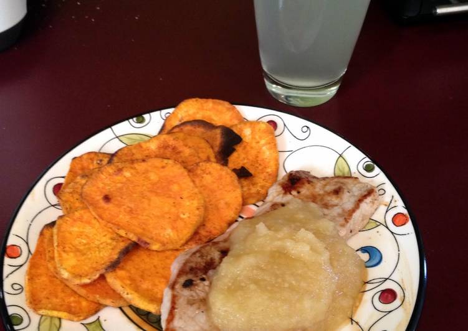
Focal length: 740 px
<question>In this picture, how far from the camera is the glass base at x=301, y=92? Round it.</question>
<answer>Around 21 inches.</answer>
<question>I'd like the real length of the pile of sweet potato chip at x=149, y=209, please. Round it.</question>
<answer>Around 7 inches.</answer>
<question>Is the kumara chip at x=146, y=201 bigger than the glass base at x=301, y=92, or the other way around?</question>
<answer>The kumara chip.</answer>
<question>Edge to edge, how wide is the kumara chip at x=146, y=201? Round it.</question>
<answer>Around 2 inches.</answer>
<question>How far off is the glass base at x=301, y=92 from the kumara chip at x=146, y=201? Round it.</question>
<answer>Around 6 inches.</answer>
